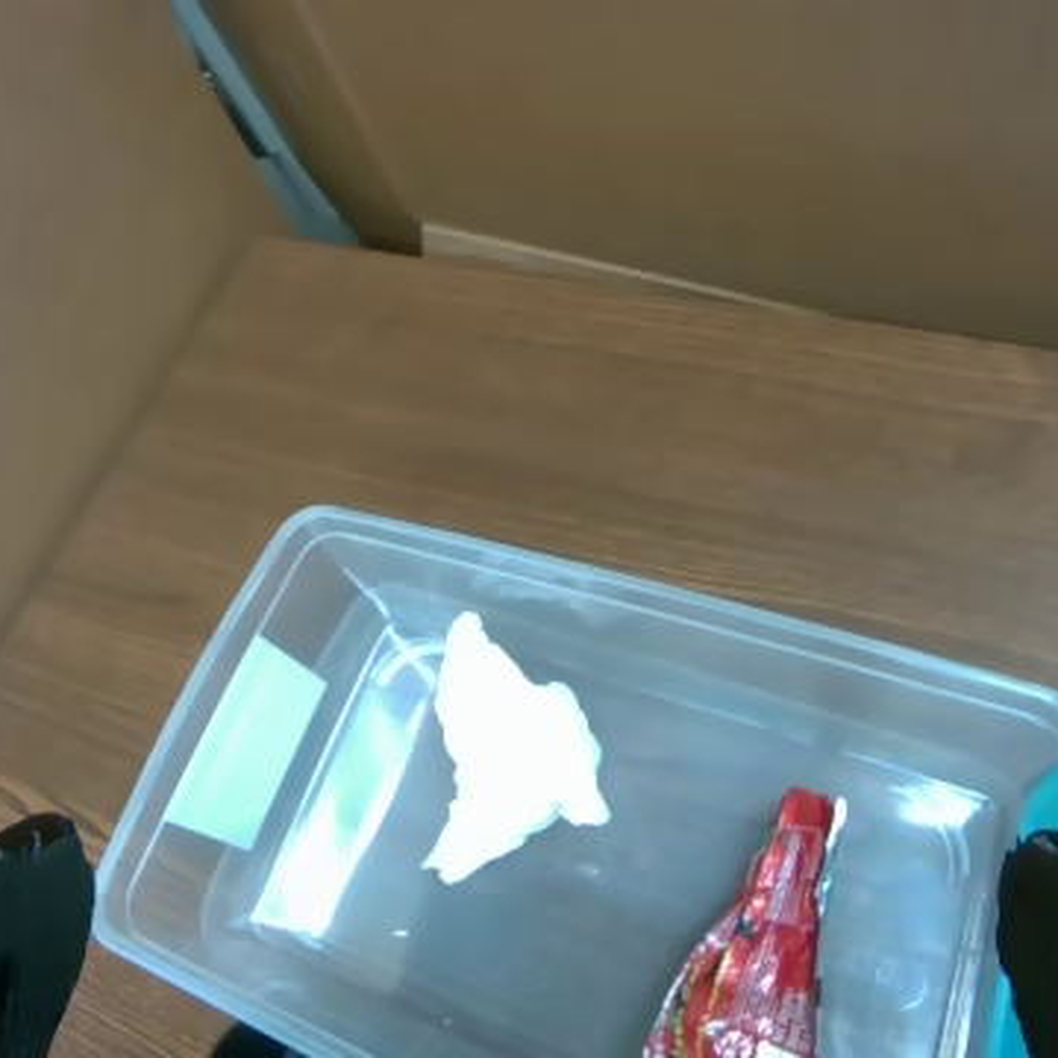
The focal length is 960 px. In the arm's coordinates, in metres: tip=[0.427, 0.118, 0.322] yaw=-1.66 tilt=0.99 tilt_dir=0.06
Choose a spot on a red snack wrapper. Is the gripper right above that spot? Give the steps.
Red snack wrapper: at (745, 997)
Spot straight below the gripper: (713, 1017)
Offset right in the picture ≈ 0.012 m
Offset up in the picture ≈ 0.006 m
Picture right, in the arm's axes = (cos(yaw), sin(yaw)) = (cos(-1.66), sin(-1.66)) = (-0.089, -0.996)
Picture up, in the arm's axes = (-sin(yaw), cos(yaw)) = (0.996, -0.089)
Move = offset right × picture right + offset up × picture up = 0.012 × (-0.089, -0.996) + 0.006 × (0.996, -0.089) = (0.005, -0.012) m
Target = tip + move = (0.427, 0.118) + (0.005, -0.012) = (0.432, 0.106) m
Length of the move = √(0.005² + (-0.012)²) = 0.013 m
Lined up (within 0.02 m)? 0.013 < 0.02, so yes
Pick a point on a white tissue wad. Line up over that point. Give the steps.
White tissue wad: at (518, 736)
Spot straight below the gripper: (713, 1017)
Offset right in the picture ≈ -0.070 m
Offset up in the picture ≈ 0.103 m
Picture right, in the arm's axes = (cos(yaw), sin(yaw)) = (cos(-1.66), sin(-1.66)) = (-0.089, -0.996)
Picture up, in the arm's axes = (-sin(yaw), cos(yaw)) = (0.996, -0.089)
Move = offset right × picture right + offset up × picture up = -0.070 × (-0.089, -0.996) + 0.103 × (0.996, -0.089) = (0.109, 0.061) m
Target = tip + move = (0.427, 0.118) + (0.109, 0.061) = (0.536, 0.179) m
Length of the move = √(0.109² + 0.061²) = 0.125 m
Lined up to begin with (within 0.02 m)? 0.125 ≥ 0.02, so no
